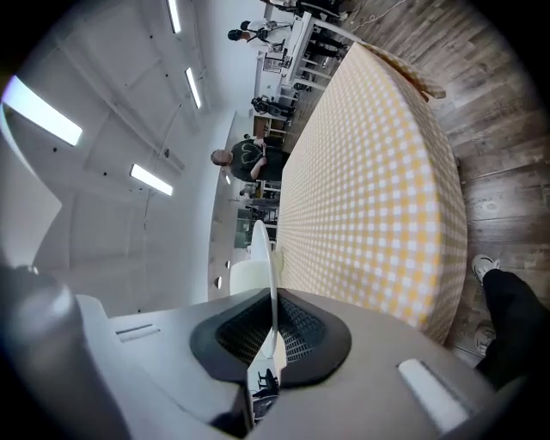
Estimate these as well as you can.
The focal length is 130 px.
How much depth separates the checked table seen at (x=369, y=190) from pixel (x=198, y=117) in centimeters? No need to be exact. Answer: Approx. 303 centimeters
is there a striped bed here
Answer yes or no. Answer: No
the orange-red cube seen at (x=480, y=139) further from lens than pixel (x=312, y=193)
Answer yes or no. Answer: This image doesn't seem to have an orange-red cube in it.
